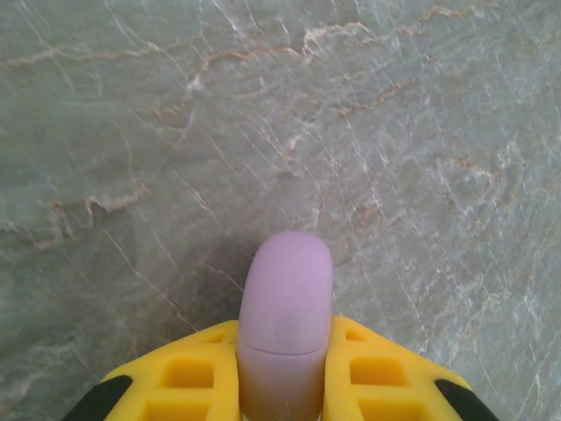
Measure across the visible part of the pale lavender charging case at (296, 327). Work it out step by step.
Physical size ≈ 1.9 cm
Endpoints: (238, 324), (330, 329)
Size in the image = √((330 - 238)² + (329 - 324)²) = 92 px
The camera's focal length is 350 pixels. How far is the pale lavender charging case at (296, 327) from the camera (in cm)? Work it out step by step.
Distance = focal length × physical size / size in the image = 350 × 1.9 / 92 = 7.2 cm
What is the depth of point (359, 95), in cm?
14.2
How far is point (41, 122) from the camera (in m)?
0.087
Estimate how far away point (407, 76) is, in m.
0.158
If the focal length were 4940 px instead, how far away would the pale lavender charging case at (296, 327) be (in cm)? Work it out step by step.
Distance = focal length × physical size / size in the image = 4940 × 1.9 / 92 = 102.0 cm
